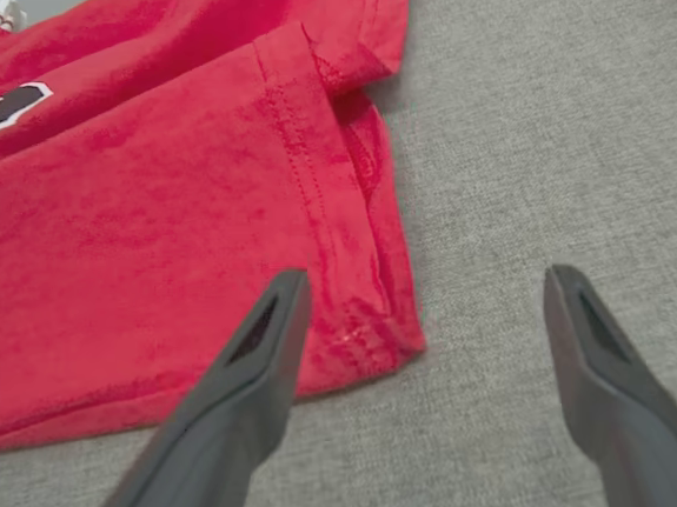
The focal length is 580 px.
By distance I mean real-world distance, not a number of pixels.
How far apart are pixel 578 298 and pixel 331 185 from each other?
0.269ft

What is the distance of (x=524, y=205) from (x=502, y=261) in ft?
0.061

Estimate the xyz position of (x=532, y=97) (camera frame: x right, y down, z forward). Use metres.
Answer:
(0.061, -0.049, 0.174)

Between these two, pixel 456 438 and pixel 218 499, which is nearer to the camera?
pixel 218 499

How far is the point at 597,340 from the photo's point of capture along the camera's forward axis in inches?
3.52

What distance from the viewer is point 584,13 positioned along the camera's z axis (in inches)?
7.57

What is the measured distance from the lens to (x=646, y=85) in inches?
6.37

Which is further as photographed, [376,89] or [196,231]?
[376,89]

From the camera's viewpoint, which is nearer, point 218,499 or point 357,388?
point 218,499

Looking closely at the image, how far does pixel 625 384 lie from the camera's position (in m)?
0.079

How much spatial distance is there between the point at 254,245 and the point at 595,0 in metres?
0.152

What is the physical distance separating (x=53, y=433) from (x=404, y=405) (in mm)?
88

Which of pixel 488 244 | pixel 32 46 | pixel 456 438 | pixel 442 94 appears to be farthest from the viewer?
pixel 32 46

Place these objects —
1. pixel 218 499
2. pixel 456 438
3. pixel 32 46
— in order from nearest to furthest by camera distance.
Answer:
pixel 218 499 < pixel 456 438 < pixel 32 46

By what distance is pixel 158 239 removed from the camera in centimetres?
16.9

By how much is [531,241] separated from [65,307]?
125mm

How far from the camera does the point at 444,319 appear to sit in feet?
0.461

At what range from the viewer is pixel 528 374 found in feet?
0.417

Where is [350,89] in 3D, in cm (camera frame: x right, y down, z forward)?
(0.4, -5.2, 18.2)

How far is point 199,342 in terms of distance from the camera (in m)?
0.153

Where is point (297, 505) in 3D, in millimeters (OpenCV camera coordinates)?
(-8, 52, 129)

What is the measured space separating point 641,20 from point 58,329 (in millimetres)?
204

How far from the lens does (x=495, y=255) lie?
0.146 metres
